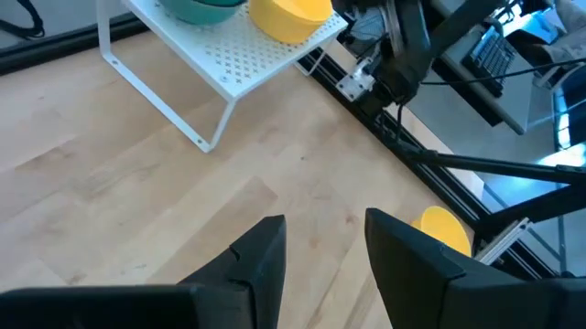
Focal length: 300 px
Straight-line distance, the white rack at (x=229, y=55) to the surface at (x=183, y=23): 6.2 cm.
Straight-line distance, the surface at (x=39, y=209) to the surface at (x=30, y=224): 1.6 cm.
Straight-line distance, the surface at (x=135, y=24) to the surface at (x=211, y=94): 15.6 cm.
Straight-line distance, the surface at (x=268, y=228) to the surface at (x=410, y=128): 68.6 cm.
